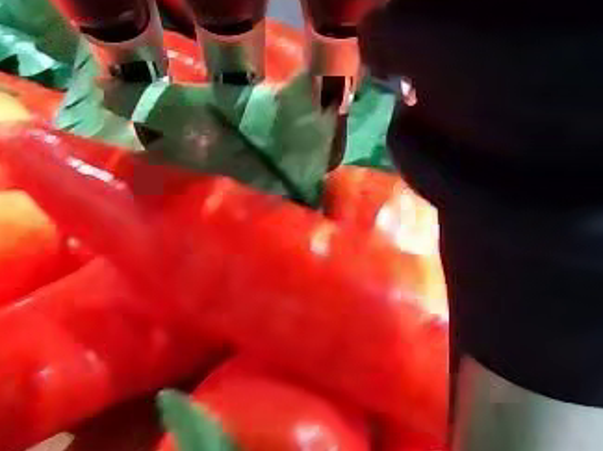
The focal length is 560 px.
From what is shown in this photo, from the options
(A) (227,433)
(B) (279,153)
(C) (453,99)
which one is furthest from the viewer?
(B) (279,153)

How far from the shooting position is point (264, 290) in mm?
115

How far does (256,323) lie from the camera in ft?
0.380

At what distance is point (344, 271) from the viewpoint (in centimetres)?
11.3

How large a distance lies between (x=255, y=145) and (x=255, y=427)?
0.075m

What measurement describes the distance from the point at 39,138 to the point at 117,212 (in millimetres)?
25

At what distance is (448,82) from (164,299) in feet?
0.275

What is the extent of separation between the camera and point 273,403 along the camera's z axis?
0.111m

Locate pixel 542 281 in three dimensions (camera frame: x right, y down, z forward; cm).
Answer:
(2.6, 0.6, 6.2)

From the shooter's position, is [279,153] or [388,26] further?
[279,153]

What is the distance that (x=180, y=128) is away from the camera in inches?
5.91

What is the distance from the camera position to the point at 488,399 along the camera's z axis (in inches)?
2.91

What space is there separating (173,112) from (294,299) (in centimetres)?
6.6

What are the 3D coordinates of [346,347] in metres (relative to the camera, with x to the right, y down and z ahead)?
(0.009, 0.025, 0.112)

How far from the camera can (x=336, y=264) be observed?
0.114 m

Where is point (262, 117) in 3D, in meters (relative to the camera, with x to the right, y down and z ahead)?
(-0.010, -0.028, 0.155)

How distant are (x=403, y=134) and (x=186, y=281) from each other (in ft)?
0.218

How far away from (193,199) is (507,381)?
73 millimetres

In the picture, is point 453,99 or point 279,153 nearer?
point 453,99

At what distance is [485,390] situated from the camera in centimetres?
7.4

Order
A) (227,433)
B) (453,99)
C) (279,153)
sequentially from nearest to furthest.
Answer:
(453,99) < (227,433) < (279,153)

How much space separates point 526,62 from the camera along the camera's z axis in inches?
2.06
